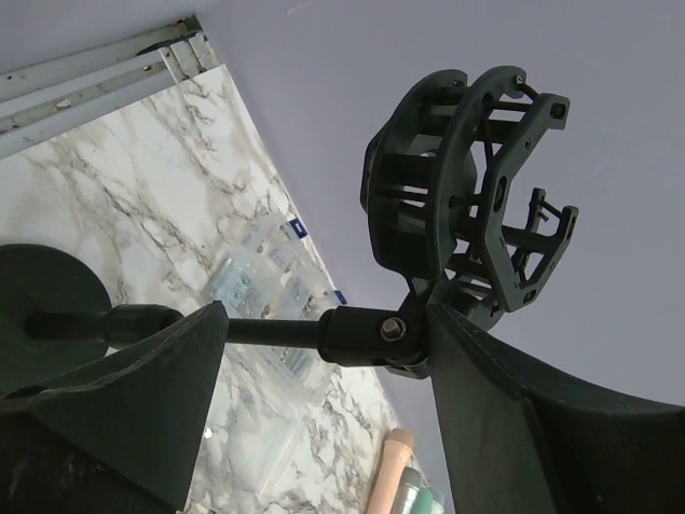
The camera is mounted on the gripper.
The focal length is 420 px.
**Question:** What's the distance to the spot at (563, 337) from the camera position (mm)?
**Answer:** Approximately 536 mm.

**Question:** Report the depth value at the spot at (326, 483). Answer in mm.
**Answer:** Approximately 561 mm.

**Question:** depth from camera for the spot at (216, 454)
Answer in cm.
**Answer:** Approximately 40.8 cm.

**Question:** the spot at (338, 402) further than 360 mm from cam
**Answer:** Yes.

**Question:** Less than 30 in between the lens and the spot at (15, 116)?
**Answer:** Yes.

